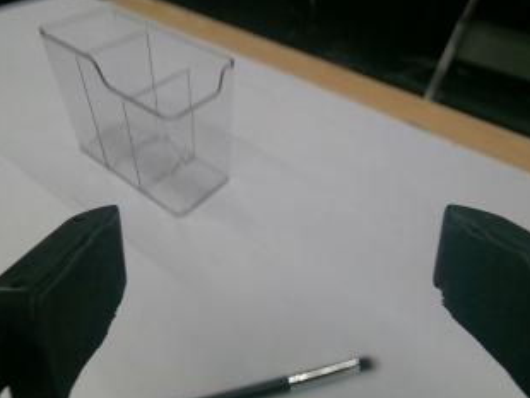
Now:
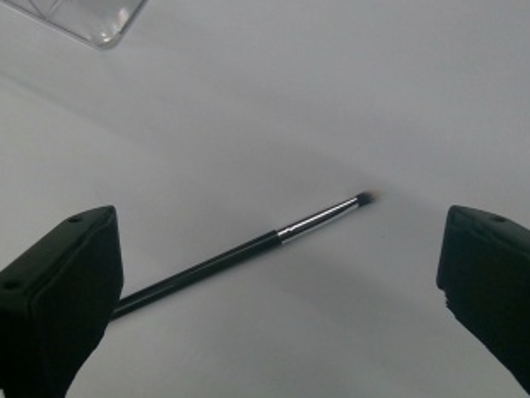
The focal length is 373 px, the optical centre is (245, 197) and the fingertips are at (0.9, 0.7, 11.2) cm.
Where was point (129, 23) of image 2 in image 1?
[199, 202]
